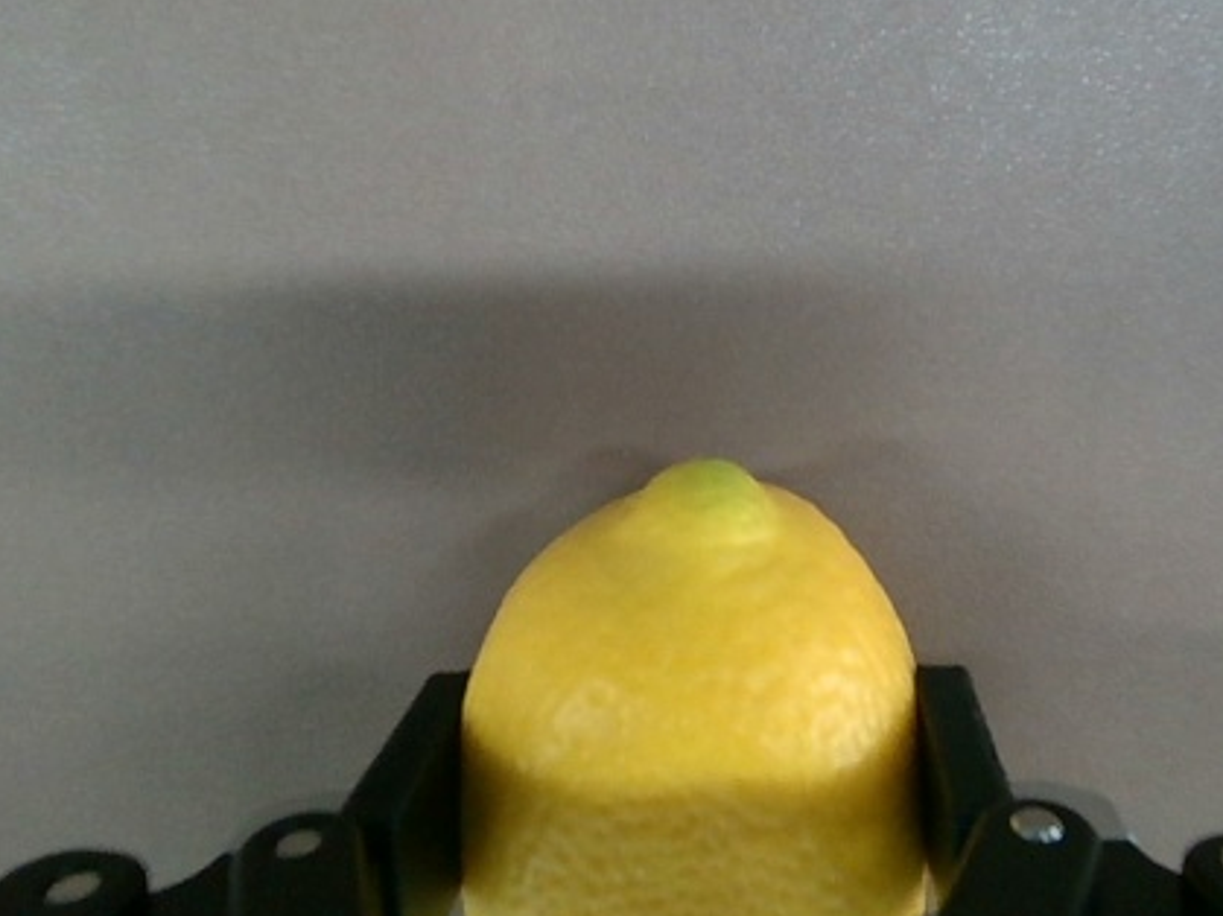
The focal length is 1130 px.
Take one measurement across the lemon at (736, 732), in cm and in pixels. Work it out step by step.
Real size ≈ 5.5 cm
Opposite edges: (462, 732), (915, 732)
Size in pixels = 915 - 462 = 453 px
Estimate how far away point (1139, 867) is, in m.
0.11
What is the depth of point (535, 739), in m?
0.13
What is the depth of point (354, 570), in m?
0.18
